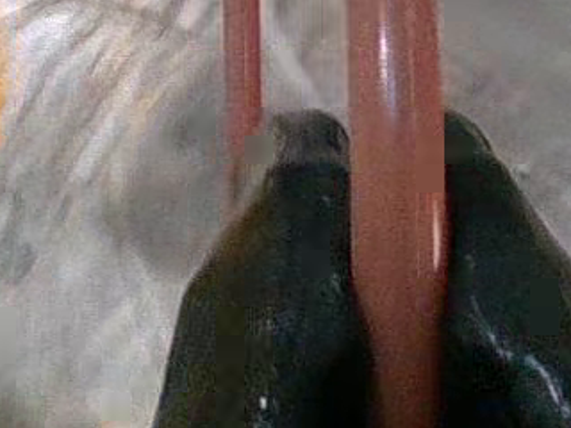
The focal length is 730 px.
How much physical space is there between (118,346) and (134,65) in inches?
17.68

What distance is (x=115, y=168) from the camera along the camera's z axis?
98.3 cm

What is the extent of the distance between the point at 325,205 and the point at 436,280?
12 millimetres

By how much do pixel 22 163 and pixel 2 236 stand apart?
11.0 cm

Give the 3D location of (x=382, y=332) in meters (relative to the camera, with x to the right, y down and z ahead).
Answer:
(0.008, 0.010, 0.062)

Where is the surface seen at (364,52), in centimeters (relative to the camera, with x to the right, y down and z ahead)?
(0.7, -1.4, 6.3)

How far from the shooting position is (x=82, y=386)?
2.709ft

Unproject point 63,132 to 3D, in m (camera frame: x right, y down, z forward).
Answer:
(-0.303, -0.112, 0.985)

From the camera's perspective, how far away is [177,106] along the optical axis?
1.080 meters

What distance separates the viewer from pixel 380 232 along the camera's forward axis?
61 millimetres

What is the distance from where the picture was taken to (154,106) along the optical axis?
1.066m

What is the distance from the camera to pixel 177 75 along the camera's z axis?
43.75 inches

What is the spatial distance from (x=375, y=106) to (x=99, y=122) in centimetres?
99.9

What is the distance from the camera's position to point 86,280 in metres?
0.887

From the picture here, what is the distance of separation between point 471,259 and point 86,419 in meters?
0.811

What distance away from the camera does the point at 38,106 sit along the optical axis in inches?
39.28

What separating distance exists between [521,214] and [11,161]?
949mm

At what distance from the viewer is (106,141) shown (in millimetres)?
1001
